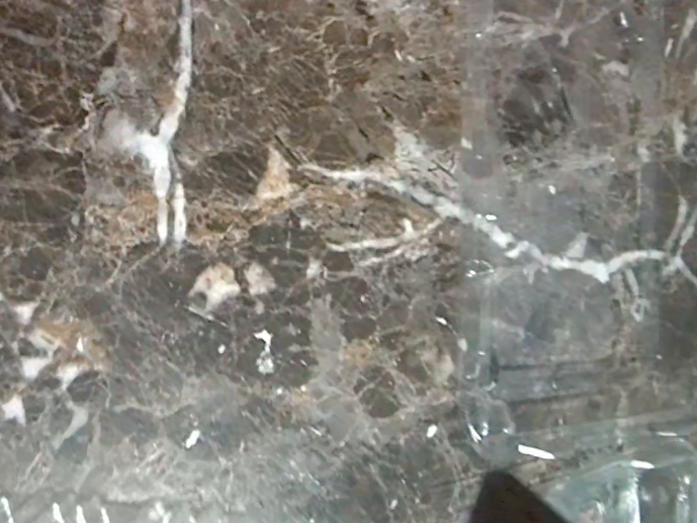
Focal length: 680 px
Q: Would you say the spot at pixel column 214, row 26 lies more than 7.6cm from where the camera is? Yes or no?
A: yes
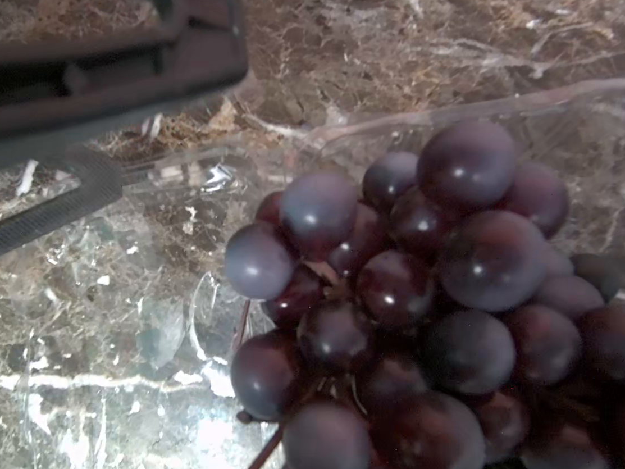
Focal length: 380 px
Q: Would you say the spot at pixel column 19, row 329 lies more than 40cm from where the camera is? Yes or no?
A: no
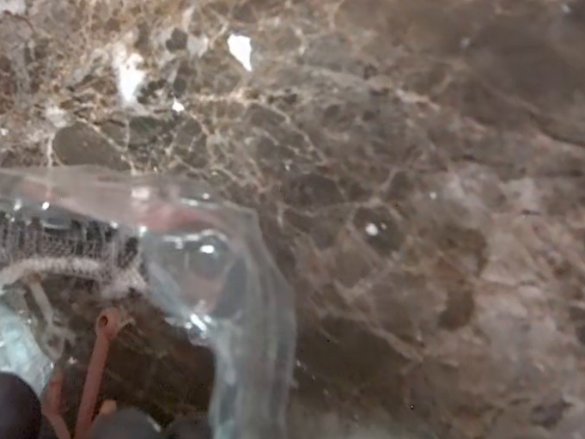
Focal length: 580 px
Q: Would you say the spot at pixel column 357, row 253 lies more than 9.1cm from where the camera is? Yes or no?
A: yes
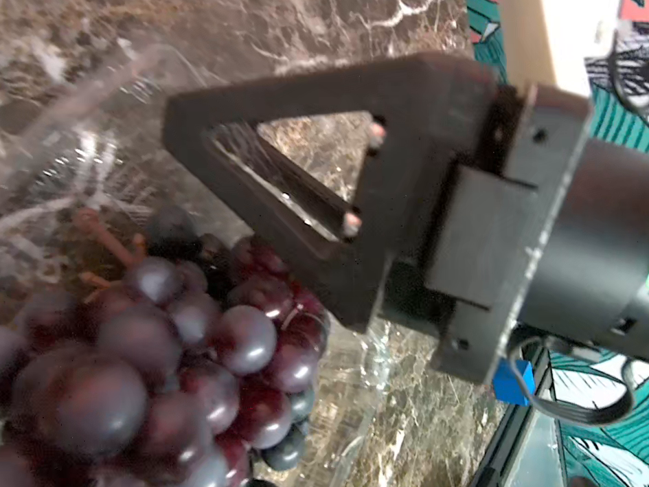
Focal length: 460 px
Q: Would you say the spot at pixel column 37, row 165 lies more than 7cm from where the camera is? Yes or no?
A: yes
